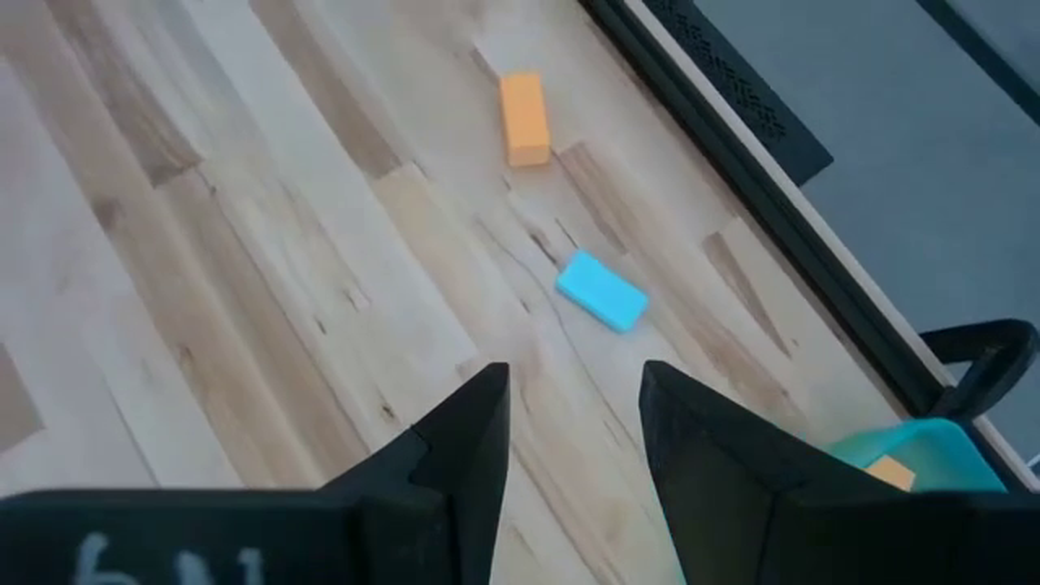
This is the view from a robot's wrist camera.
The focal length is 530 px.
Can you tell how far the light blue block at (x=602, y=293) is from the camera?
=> About 36.8 cm.
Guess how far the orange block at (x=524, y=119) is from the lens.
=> About 38.0 cm.
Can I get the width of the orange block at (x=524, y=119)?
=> About 3.2 cm.
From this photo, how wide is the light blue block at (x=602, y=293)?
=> About 3.3 cm.
